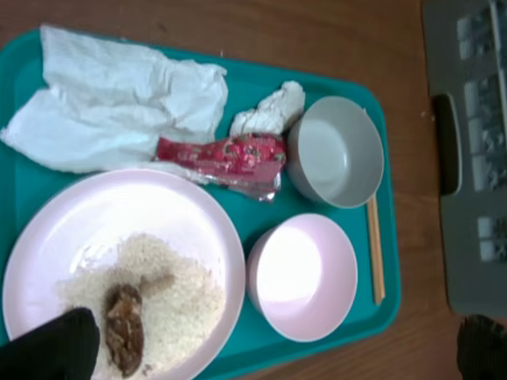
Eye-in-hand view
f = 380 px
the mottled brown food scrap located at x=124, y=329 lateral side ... Left
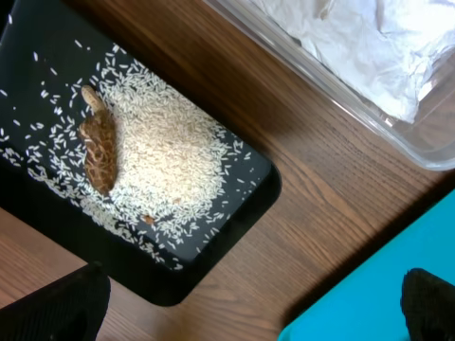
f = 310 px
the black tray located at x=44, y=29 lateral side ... Left
